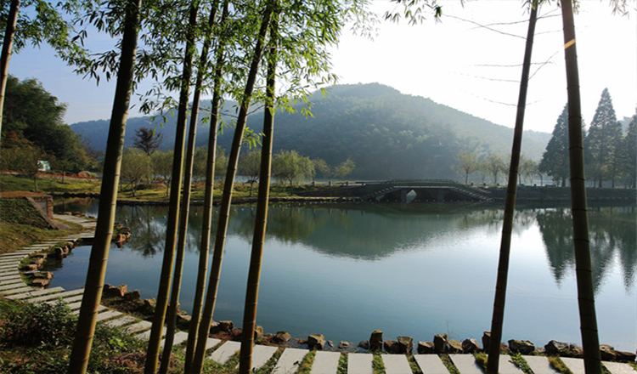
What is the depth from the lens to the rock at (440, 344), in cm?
499.6
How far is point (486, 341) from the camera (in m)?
5.20
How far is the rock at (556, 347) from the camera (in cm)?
500.8
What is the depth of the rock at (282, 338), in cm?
556.2
